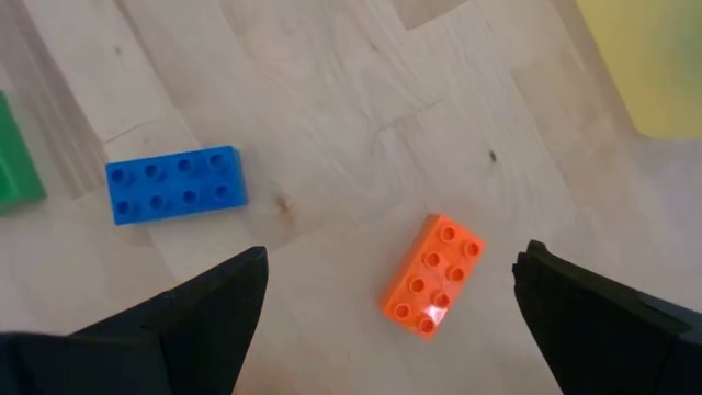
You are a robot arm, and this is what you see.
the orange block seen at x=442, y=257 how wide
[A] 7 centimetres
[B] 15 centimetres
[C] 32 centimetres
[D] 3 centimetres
D
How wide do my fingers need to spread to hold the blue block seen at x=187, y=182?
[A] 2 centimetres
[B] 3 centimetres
B
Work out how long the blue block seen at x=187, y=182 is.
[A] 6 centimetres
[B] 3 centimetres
A
